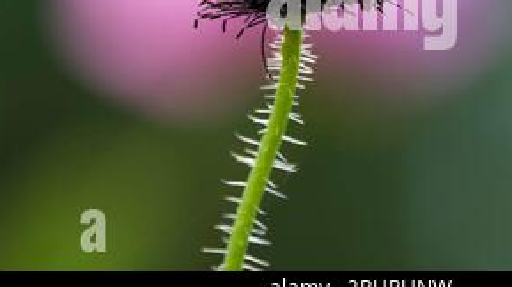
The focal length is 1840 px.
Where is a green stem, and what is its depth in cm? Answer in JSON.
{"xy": [266, 151], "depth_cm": 18.2}
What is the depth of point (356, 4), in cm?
20.3
